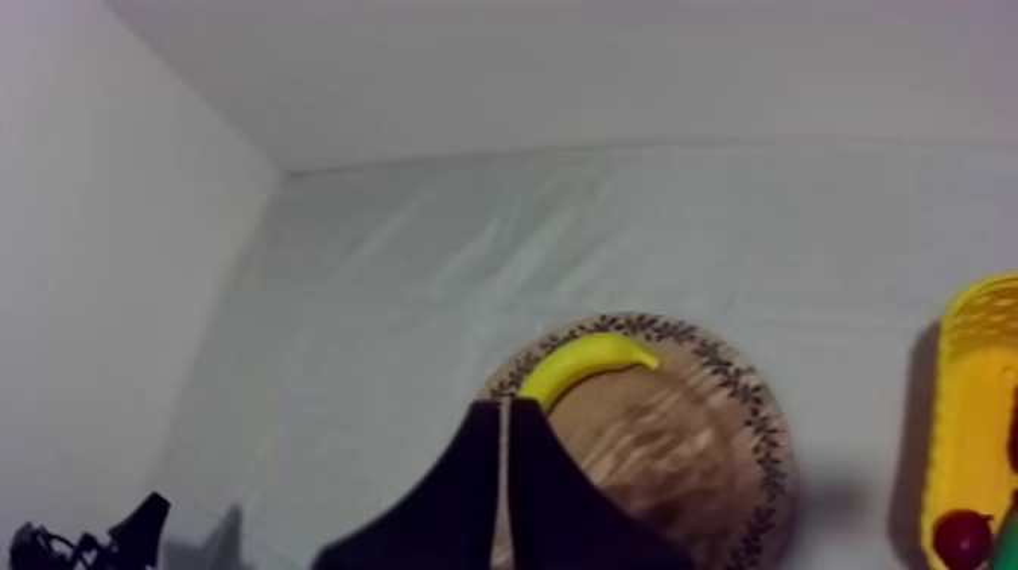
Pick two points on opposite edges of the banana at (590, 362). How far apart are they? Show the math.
True span ≈ 10.8 cm
Endpoints: (520, 390), (636, 345)
Span in the image = √((636 - 520)² + (390 - 345)²) = 124 px
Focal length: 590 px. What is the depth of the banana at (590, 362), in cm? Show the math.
Distance = focal length · true span / span in the image = 590 · 10.8 / 124 = 51.4 cm
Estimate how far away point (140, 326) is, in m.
0.76
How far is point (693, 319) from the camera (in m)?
0.52
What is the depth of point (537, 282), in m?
0.61
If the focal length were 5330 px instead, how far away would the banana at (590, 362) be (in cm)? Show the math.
Distance = focal length · true span / span in the image = 5330 · 10.8 / 124 = 464.2 cm
